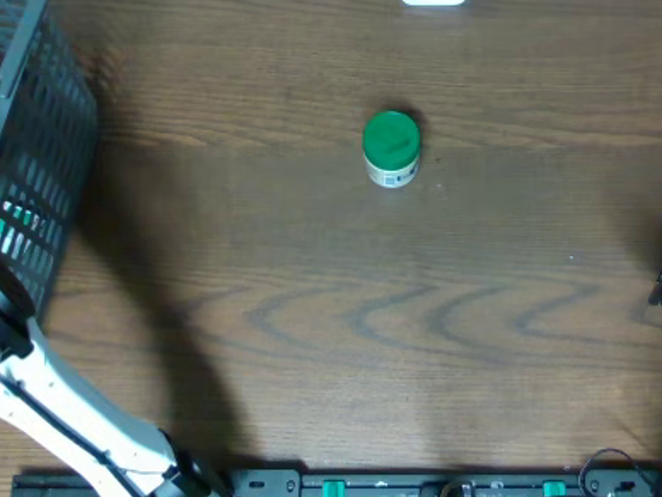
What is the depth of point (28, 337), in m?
0.551
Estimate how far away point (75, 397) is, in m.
0.601
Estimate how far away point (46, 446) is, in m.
0.599
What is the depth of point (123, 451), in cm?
63.9
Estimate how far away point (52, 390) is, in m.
0.581
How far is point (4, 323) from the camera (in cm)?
53.4
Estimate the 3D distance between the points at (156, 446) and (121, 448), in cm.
4.6
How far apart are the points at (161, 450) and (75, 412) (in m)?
0.106
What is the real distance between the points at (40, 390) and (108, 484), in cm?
11.9
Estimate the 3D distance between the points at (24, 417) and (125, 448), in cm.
9.2
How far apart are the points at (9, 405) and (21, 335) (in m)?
0.062
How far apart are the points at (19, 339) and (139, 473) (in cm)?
18.0
